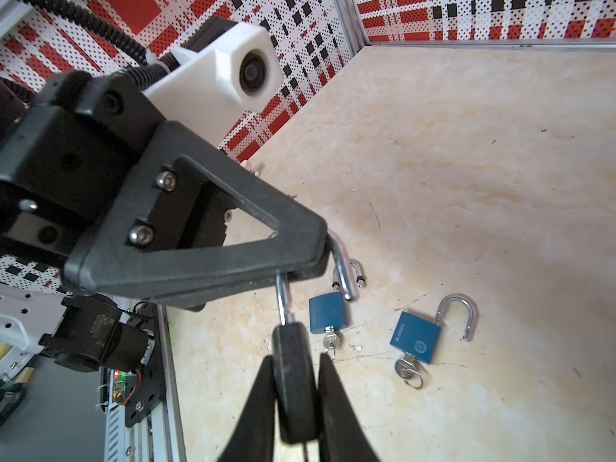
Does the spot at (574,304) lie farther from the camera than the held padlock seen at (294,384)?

Yes

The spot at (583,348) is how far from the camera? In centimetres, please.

21.7cm

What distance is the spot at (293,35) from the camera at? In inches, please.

24.5in

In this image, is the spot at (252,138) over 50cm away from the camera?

Yes

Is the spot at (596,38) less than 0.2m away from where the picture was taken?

No

